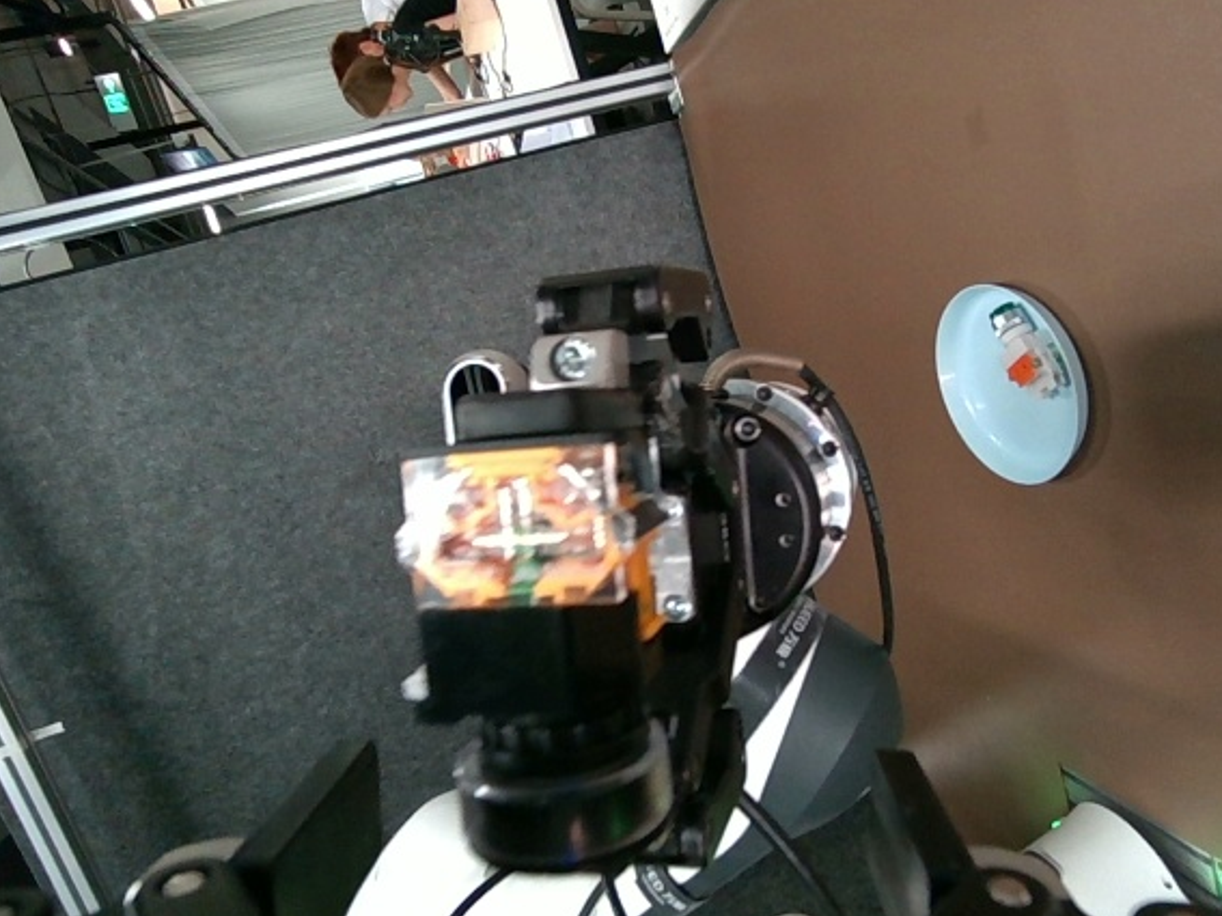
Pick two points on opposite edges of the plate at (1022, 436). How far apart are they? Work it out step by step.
Real span ~ 18.2 cm
Edge pixels: (966, 289), (1058, 474)
Span in the image = sqrt((1058 - 966)**2 + (474 - 289)**2) = 207 px
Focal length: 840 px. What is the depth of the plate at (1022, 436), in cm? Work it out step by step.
Distance = focal length * real span / span in the image = 840 * 18.2 / 207 = 73.9 cm
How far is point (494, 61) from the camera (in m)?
2.52
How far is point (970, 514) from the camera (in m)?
0.89
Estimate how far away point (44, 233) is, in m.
1.04
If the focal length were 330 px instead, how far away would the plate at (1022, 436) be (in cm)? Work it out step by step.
Distance = focal length * real span / span in the image = 330 * 18.2 / 207 = 29.0 cm
